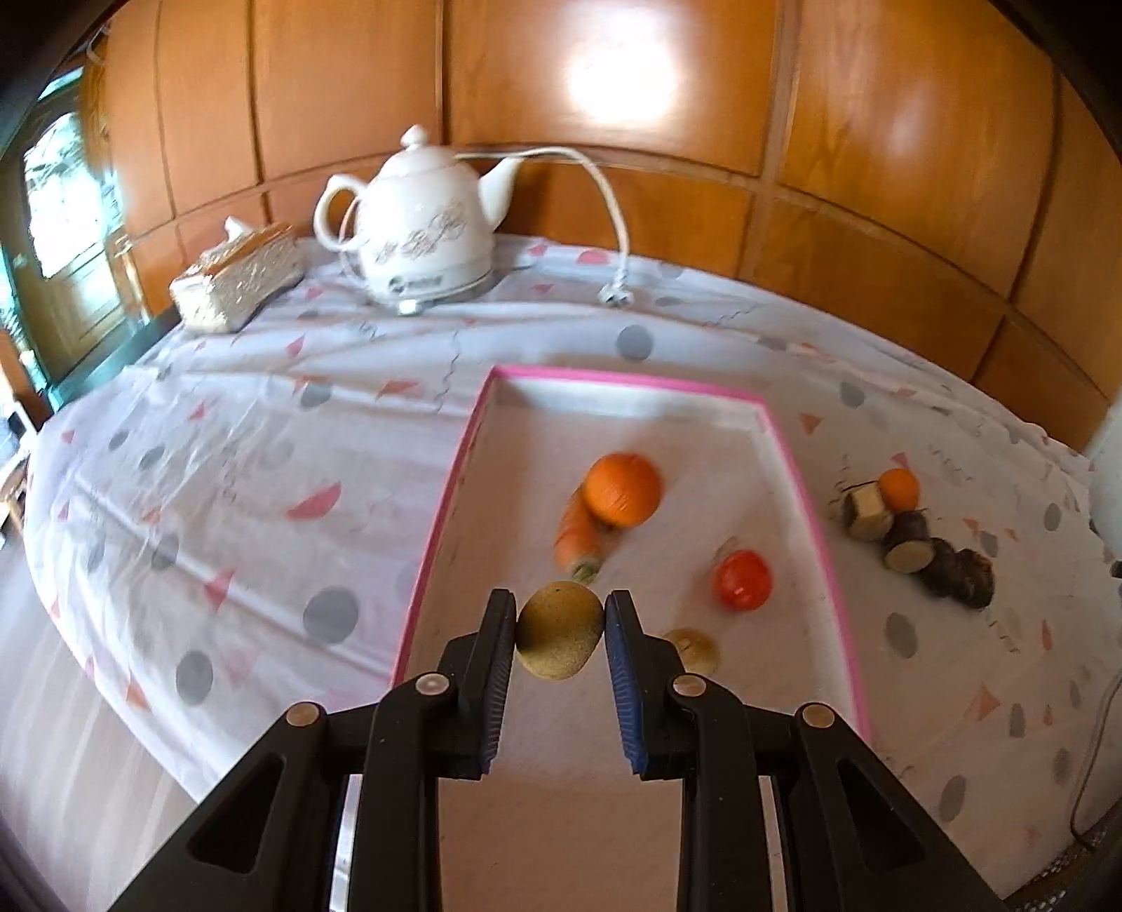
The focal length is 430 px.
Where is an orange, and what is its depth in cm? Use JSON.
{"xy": [621, 489], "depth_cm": 20.5}
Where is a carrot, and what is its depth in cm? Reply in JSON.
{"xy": [578, 555], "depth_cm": 19.2}
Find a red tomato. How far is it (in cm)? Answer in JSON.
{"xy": [742, 577], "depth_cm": 18.4}
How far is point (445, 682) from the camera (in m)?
0.075
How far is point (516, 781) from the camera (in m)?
0.140
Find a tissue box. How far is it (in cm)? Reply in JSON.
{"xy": [239, 273], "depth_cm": 38.1}
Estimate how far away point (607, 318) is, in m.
0.336
